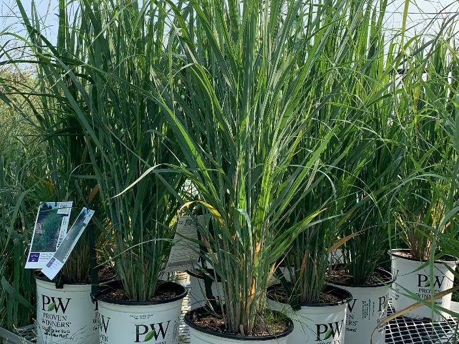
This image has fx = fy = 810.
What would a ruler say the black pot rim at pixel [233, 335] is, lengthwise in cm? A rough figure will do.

About 19 cm

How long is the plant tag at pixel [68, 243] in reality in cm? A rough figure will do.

About 17 cm

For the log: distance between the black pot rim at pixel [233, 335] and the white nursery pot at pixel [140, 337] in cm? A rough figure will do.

About 26 cm

